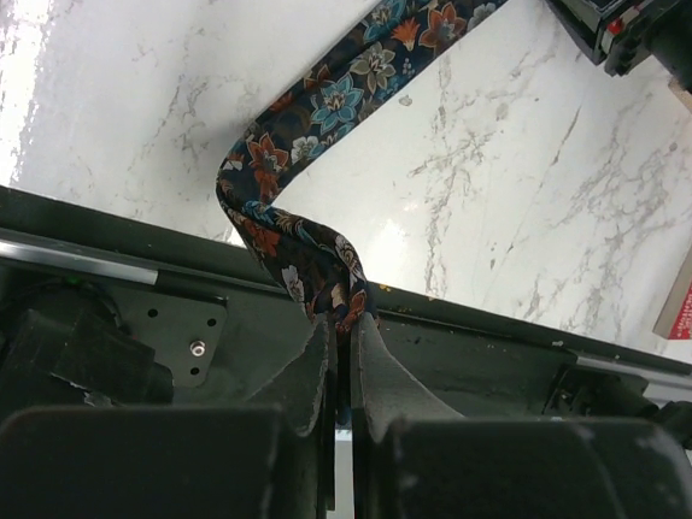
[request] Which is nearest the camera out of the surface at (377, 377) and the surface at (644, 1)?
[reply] The surface at (377, 377) is the nearer one.
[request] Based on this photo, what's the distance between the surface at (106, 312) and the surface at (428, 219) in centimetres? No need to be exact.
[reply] 25 cm
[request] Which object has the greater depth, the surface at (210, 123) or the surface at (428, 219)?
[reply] The surface at (428, 219) is the more distant one.
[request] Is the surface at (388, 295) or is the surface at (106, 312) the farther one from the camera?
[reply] The surface at (388, 295) is further away.
